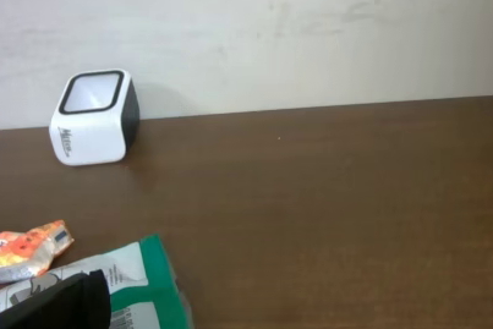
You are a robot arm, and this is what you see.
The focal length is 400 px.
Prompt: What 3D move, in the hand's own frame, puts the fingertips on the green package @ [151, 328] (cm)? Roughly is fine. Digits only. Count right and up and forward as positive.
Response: [-10, -15, 13]

